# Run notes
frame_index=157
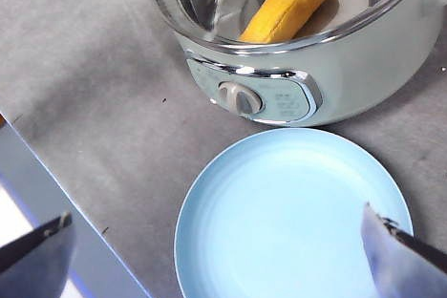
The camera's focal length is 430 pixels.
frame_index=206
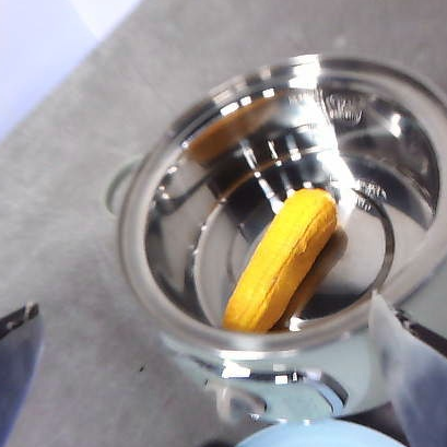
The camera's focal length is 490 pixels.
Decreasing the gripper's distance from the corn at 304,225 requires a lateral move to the right.
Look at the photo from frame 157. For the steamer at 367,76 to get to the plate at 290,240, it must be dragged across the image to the left.
